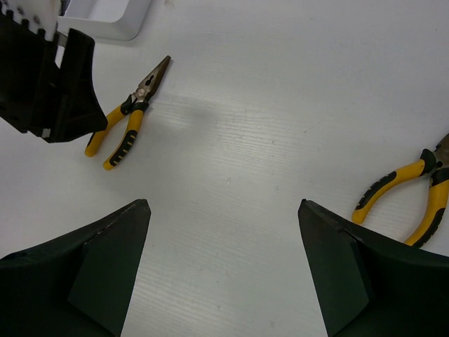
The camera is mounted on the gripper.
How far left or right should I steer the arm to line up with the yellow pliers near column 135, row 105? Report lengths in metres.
Best guess: 0.110 metres left.

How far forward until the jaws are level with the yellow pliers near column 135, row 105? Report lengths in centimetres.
20.0 centimetres from the fingertips.

